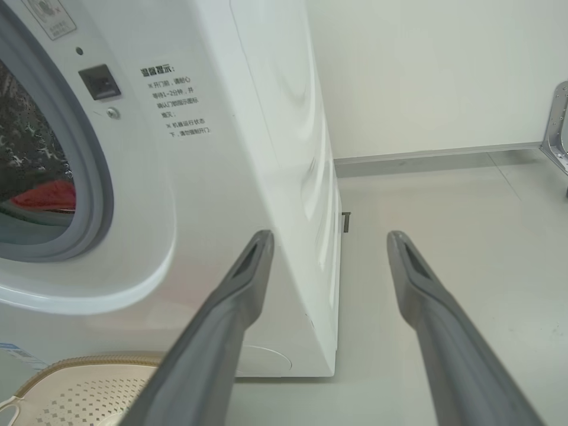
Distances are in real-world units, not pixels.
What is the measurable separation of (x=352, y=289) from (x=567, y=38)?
0.677 m

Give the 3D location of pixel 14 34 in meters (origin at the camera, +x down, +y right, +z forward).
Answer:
(-0.113, -0.170, 0.192)

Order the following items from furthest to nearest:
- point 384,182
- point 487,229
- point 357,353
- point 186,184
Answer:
point 384,182 → point 487,229 → point 357,353 → point 186,184

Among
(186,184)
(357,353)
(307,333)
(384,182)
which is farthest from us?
(384,182)

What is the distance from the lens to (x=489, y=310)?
1.469 feet

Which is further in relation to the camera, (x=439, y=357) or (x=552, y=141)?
(x=552, y=141)

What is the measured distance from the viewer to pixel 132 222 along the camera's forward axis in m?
0.287

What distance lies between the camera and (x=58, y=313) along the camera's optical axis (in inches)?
15.27

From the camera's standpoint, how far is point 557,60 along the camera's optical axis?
1.773 feet

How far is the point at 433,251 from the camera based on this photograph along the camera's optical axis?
0.573 m

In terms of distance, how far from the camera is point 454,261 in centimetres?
54.1

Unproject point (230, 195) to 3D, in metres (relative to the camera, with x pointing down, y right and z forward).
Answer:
(-0.013, -0.040, 0.227)

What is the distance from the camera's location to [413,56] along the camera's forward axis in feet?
1.983

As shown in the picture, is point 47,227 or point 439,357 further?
point 47,227

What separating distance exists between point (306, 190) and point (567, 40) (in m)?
0.664

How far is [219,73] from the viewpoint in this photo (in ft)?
0.571

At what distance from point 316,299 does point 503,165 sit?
723 millimetres

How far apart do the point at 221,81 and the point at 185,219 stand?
118 millimetres

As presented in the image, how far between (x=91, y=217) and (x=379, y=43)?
62.0cm

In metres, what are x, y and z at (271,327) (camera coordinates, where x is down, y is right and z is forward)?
(0.131, -0.013, 0.339)

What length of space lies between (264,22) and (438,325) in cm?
27.8

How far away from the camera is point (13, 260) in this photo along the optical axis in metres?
0.361

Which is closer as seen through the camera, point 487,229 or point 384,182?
point 487,229
